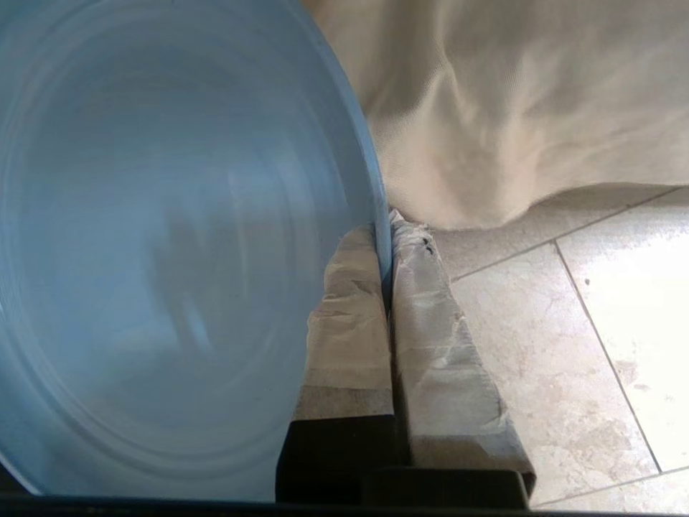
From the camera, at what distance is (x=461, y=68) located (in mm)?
197

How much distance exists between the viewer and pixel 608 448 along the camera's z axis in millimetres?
608

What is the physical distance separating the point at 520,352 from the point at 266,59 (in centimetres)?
59.7

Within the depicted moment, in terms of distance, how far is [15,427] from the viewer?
180 millimetres

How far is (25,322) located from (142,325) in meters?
0.05

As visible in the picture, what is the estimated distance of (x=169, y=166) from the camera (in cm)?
16.7

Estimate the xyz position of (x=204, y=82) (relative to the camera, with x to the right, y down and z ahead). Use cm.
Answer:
(-4.6, -5.8, 15.1)

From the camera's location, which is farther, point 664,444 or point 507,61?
point 664,444

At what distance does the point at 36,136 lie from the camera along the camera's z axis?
172 millimetres

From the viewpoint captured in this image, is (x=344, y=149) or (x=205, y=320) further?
(x=205, y=320)

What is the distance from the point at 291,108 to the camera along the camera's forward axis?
14.1cm

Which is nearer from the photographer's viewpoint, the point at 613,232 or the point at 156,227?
the point at 156,227

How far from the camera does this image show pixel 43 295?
0.19m

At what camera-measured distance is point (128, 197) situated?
6.90 inches

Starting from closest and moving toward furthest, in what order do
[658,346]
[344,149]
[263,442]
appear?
1. [344,149]
2. [263,442]
3. [658,346]

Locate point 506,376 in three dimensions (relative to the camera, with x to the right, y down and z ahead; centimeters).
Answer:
(22.7, 16.6, 64.1)

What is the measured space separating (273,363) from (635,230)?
1.922 feet

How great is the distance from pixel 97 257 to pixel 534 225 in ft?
1.87

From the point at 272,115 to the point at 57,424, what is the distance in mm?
153

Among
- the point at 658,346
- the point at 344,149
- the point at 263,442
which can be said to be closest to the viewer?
the point at 344,149

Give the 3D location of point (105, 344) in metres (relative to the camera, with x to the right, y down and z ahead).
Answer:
(-0.099, 0.035, 0.188)

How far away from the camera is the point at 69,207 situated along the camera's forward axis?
0.592 ft

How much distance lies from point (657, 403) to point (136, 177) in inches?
26.56
